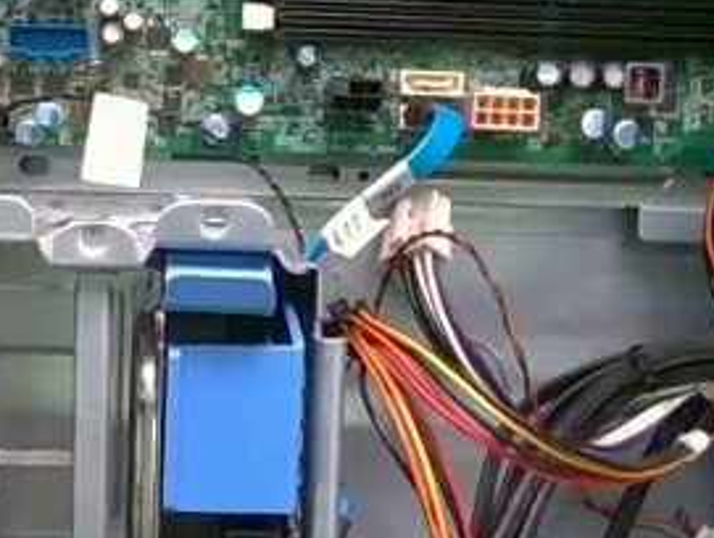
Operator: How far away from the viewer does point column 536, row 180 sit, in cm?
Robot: 32.5 centimetres
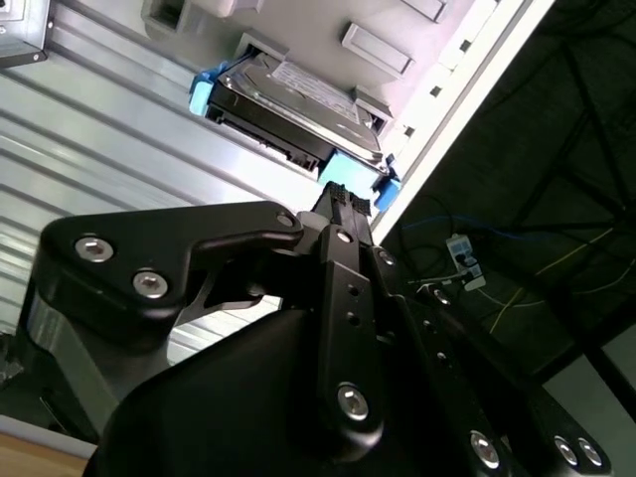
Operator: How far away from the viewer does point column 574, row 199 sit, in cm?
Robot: 125.1 centimetres
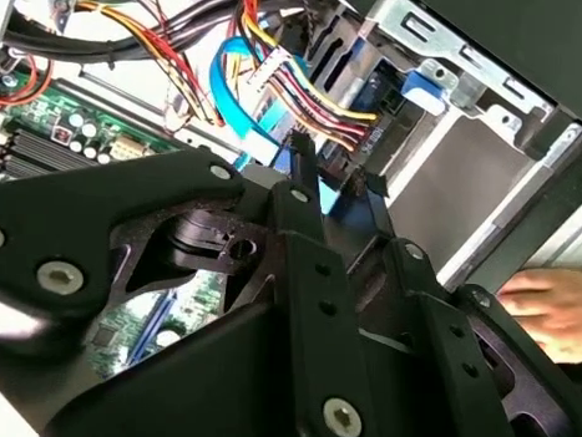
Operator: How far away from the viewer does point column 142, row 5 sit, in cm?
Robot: 28.1 centimetres
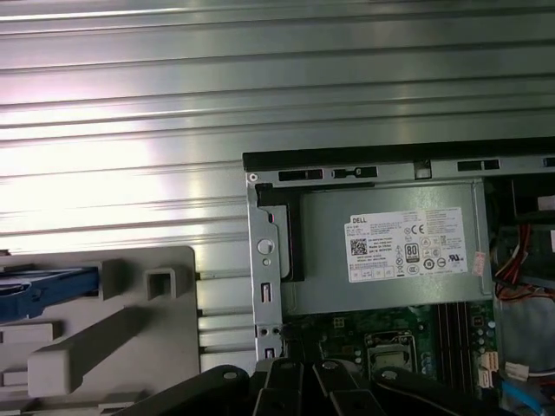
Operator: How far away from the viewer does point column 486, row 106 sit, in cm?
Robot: 38.6 centimetres
